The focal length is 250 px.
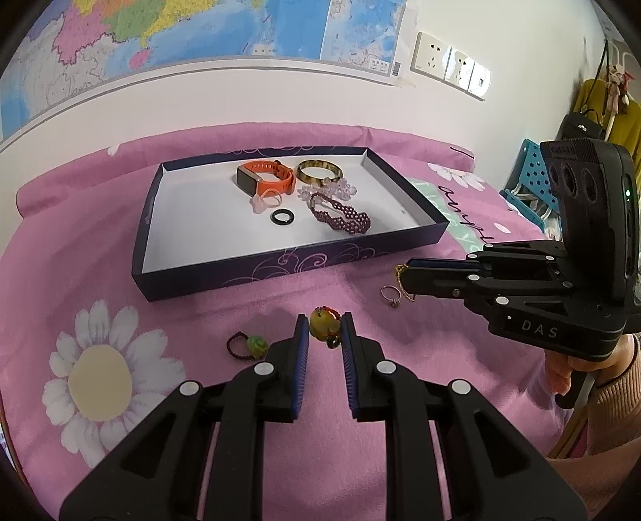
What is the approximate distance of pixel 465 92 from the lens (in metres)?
0.40

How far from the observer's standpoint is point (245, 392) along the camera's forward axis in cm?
6.5

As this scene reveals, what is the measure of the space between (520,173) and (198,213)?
976 millimetres

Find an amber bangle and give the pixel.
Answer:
(319, 170)

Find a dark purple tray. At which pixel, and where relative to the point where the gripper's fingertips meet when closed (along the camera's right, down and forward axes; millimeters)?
(281,269), offset (-32, -27, 56)

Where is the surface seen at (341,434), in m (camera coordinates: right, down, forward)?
(0.011, 0.104, 0.119)

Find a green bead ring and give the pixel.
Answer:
(248, 345)

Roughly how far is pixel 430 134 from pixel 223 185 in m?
0.45

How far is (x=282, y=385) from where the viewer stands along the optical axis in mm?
73

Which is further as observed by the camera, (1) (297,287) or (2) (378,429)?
(1) (297,287)

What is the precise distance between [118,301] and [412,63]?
1.794 ft

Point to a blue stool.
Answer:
(533, 180)

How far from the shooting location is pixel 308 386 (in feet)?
0.45

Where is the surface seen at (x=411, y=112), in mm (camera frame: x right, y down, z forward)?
(178, -295, 411)

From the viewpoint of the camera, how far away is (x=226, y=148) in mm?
326

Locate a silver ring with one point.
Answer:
(391,295)

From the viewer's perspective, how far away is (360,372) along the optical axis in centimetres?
7.7

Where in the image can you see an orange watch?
[263, 180]

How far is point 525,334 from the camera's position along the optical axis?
0.09 meters

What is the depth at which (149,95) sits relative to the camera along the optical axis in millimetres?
233

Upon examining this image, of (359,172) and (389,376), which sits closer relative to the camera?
(389,376)

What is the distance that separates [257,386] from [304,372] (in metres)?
0.02

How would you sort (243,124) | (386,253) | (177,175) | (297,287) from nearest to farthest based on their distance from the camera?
(297,287), (386,253), (177,175), (243,124)
